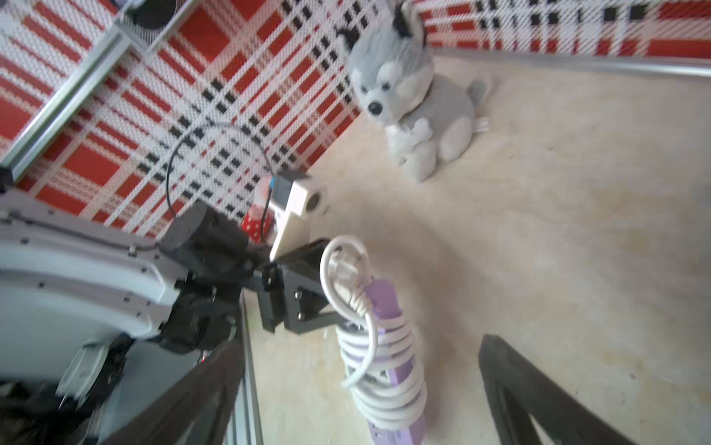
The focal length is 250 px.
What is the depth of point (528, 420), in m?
0.080
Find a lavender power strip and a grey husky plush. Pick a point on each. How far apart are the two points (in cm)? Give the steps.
Lavender power strip: pixel (381, 289), depth ≈ 22.8 cm
Grey husky plush: pixel (413, 101), depth ≈ 33.6 cm
Gap across the image ≈ 21.5 cm
Depth gap = 33.6 − 22.8 = 10.8 cm
Straight-line distance = √(gap across the image² + depth gap²) = √(21.5² + 10.8²) = 24.1 cm
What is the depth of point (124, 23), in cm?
40.4
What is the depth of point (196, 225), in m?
0.252
